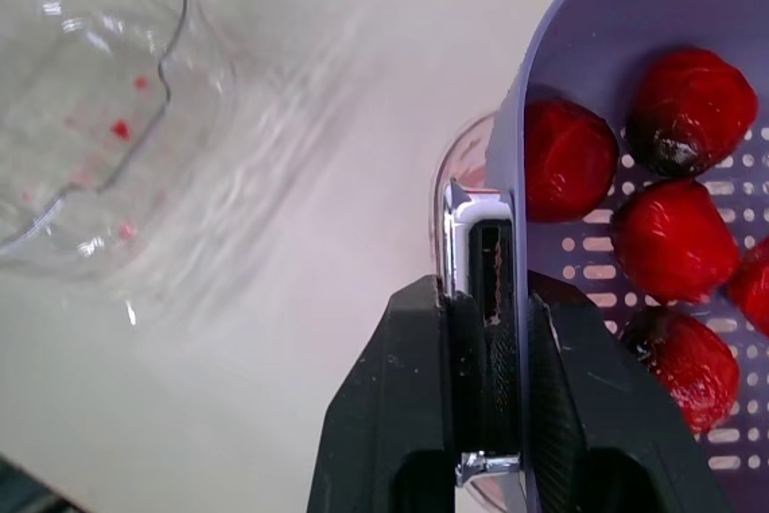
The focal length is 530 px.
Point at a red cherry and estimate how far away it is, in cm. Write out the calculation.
Pixel: (573, 151)
Edges: (572, 103), (572, 220)
Size in the image = 220 − 103 = 117 px
True size ≈ 2.6 cm
Distance from the camera = focal length × true size / size in the image = 530 × 2.6 / 117 = 11.8 cm
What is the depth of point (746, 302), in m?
0.14
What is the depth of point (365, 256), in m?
0.26
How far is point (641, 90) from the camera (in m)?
0.13
